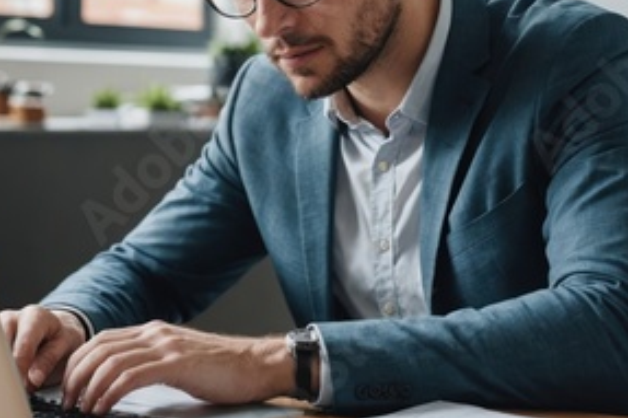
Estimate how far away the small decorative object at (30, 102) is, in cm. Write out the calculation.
Opposite edges: (11, 90), (52, 90)
Real size ~ 9.4 cm
Apparent size = 52 - 11 = 41 px
Focal length ~ 1350 px
Depth = focal length * real size / apparent size = 1350 * 9.4 / 41 = 309.5 cm
